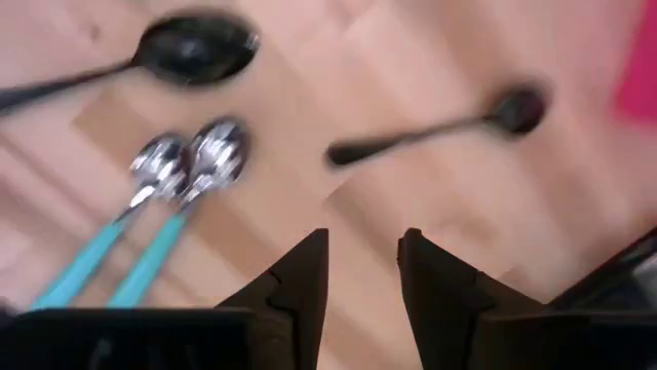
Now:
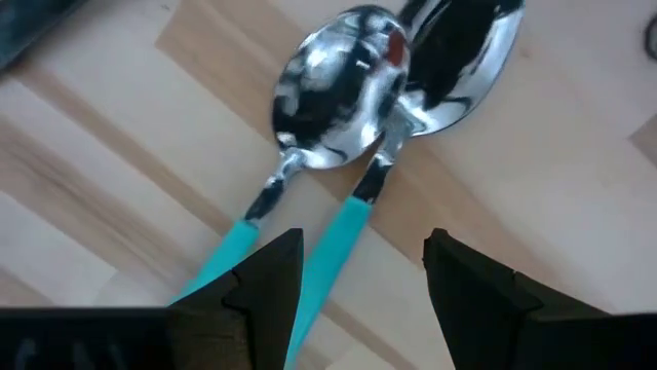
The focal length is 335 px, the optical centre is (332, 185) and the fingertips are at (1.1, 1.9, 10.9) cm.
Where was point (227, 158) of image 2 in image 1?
[106, 188]
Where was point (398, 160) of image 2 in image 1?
[203, 198]
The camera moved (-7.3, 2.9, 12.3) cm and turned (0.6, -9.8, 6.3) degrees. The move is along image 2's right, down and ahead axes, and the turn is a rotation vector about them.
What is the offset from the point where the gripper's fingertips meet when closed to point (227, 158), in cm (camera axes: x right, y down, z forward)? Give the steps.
In image 1: (106, 188)
Lens distortion: small
Corrected for the turn = (106, 188) rotated by (-0.6, 9.8, -6.3) degrees = (183, 211)
Parallax in y = 211 - 158 = 53 px
Pixels from centre = 211 - 185 = 26 px
Depth = (focal length * move down - pixels from centre * move ahead) / parallax = (335 * 2.9 - 26 * 12.3) / 53 = (971.5 - 319.8) / 53 = 651.7 / 53 = 12.3 cm
Right of the camera = (x - centre x) * depth / focal length = (227 - 332) * 12.3 / 335 = -3.9 cm
Down from the camera = (y - centre y) * depth / focal length = (158 - 185) * 12.3 / 335 = -1.0 cm
Offset = (right, down, depth) - fingertips = (-3.9, -1.0, 12.3) - (1.1, 1.9, 10.9) = (-5.0, -2.9, 1.4) cm
Between the fingers? no
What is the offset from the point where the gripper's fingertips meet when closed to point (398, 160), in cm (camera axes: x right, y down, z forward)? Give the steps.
In image 1: (203, 198)
Lens distortion: small
Corrected for the turn = (203, 198) rotated by (-0.6, 9.8, -6.3) degrees = (267, 211)
Parallax in x = 267 - 398 = -131 px
Pixels from centre = 267 - 332 = -65 px
Depth = (focal length * move right - pixels from centre * move ahead) / parallax = (335 * (-7.3) - (-65) * 12.3) / (-131) = (-2445.5 - (-799.5)) / (-131) = -1646 / (-131) = 12.6 cm
Right of the camera = (x - centre x) * depth / focal length = (398 - 332) * 12.6 / 335 = 2.5 cm
Down from the camera = (y - centre y) * depth / focal length = (160 - 185) * 12.6 / 335 = -0.9 cm
Offset = (right, down, depth) - fingertips = (2.5, -0.9, 12.6) - (1.1, 1.9, 10.9) = (1.4, -2.8, 1.7) cm
Between the fingers? no
